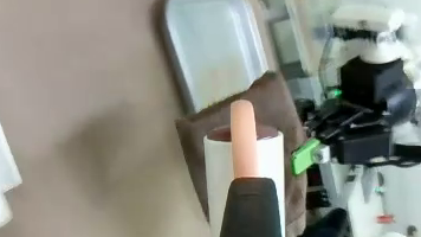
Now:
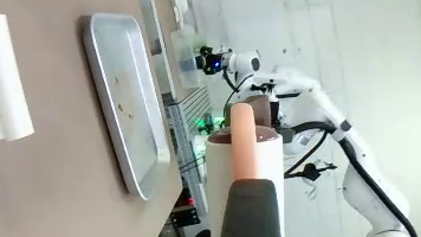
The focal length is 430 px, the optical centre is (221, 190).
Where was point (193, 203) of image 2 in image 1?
[323, 184]
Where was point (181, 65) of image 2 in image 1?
[312, 33]
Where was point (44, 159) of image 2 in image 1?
[91, 198]
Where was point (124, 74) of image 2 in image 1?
[226, 61]
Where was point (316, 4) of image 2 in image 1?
out of view
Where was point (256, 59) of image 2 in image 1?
[396, 29]
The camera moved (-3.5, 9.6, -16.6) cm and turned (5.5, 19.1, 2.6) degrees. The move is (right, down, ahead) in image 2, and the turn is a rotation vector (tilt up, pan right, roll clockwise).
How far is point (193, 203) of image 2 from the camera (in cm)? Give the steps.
Same point in image 1: (323, 184)
Lens distortion: small
Corrected for the turn = (323, 184) rotated by (-5.5, -19.1, -2.6) degrees = (178, 224)
Parallax in y = 224 − 203 = 21 px
Pixels from centre = 224 − 190 = 34 px
Depth = (focal length × move down − pixels from centre × move ahead) ÷ parallax = (430 × 9.6 − 34 × (-16.6)) ÷ 21 = (4128 − (-564.4)) ÷ 21 = 4692.4 ÷ 21 = 223.4 cm
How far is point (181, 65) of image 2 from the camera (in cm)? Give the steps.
Same point in image 1: (312, 33)
Lens distortion: too large to triangulate
Estimated depth ≈ 215.5 cm
